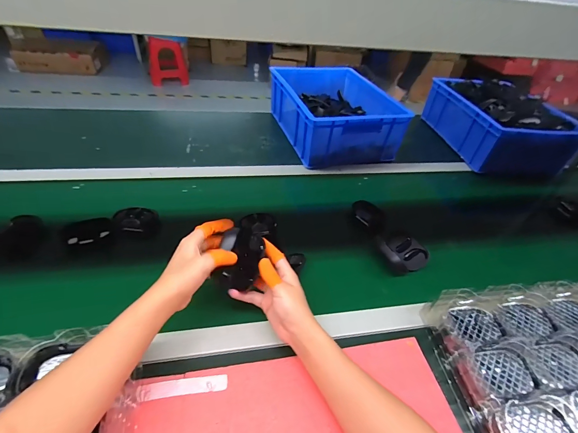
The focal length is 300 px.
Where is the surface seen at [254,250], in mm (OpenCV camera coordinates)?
(-54, 53, 476)

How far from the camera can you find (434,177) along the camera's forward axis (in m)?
0.978

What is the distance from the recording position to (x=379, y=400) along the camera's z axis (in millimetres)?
351

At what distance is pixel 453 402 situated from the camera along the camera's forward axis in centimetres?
43.9

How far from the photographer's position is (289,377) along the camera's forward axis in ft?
1.399

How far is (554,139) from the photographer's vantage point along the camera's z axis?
2.684ft

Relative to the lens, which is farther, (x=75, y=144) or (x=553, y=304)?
(x=75, y=144)

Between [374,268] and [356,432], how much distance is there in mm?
314

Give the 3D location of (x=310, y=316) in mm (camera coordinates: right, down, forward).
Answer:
(29, 139, 418)

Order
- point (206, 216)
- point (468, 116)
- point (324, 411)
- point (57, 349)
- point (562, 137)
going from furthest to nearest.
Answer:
1. point (468, 116)
2. point (562, 137)
3. point (206, 216)
4. point (324, 411)
5. point (57, 349)

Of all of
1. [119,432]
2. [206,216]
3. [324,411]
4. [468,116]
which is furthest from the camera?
[468,116]

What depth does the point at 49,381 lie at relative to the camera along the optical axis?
0.913 feet

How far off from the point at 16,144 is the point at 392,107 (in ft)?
3.760

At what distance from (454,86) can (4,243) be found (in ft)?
4.146

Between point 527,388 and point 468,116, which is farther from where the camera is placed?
point 468,116

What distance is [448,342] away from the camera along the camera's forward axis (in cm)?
46.4

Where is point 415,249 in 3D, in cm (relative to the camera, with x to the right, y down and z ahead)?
(25.6, 6.7, 61.4)

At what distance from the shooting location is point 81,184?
0.688 meters

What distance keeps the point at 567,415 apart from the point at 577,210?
23.87 inches

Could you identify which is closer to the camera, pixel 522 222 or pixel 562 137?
pixel 562 137

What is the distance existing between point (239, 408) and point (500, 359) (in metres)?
0.382

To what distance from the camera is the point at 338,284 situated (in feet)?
2.088

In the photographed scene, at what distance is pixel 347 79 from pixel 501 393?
988 millimetres
